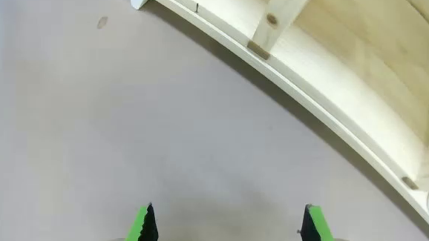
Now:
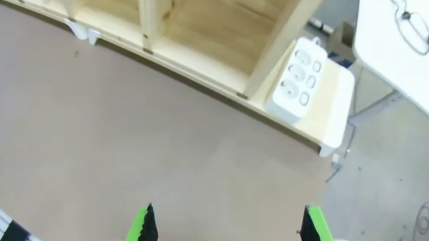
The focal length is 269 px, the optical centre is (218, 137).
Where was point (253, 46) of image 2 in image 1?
out of view
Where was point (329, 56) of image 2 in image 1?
hidden
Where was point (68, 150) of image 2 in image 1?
[65, 216]
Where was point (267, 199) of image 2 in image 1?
out of view
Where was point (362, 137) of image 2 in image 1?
hidden
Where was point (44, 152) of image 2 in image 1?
[24, 206]
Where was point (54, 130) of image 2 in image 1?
[43, 169]
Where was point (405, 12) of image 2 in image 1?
out of view
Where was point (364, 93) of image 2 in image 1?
out of view
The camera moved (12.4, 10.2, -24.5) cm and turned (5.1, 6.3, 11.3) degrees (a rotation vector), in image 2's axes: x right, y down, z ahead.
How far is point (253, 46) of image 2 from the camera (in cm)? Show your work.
In image 1: out of view, so can't triangulate
Estimated depth ≈ 49.7 cm
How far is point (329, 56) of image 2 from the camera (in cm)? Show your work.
In image 1: hidden, so can't triangulate
Estimated depth ≈ 167.8 cm
